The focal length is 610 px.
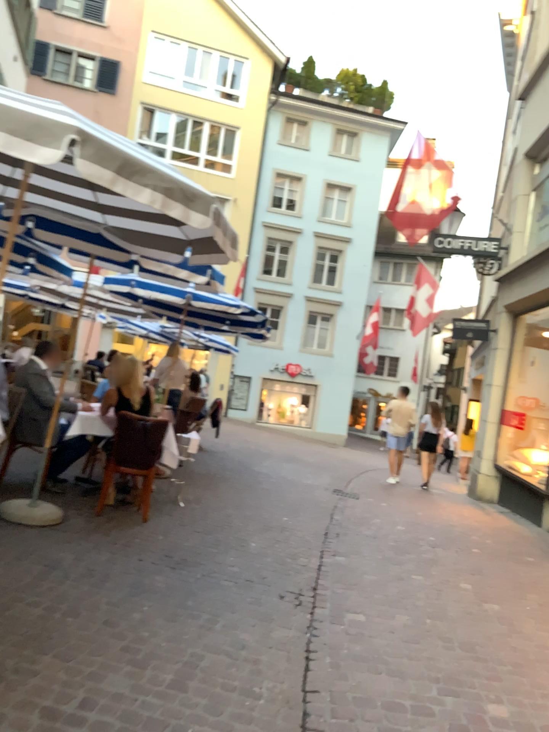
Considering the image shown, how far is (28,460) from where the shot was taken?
184 inches

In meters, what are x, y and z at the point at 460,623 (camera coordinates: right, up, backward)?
(1.17, -1.66, -3.82)

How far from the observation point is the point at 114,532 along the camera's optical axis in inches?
179

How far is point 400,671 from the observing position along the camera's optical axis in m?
3.06

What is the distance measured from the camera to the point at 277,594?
389 centimetres

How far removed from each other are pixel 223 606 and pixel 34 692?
1363 millimetres

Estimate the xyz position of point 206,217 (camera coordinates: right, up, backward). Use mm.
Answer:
(-260, 542, -2357)

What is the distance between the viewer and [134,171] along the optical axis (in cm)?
211

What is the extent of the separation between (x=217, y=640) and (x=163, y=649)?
0.32 metres

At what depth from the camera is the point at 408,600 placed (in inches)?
162

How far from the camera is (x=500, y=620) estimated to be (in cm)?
396

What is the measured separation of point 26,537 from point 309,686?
7.38 ft

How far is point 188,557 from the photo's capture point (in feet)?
14.1

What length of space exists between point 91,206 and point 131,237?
0.29 m

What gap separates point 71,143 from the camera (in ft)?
6.35

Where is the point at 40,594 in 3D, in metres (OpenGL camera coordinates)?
(-1.24, -1.26, -3.25)
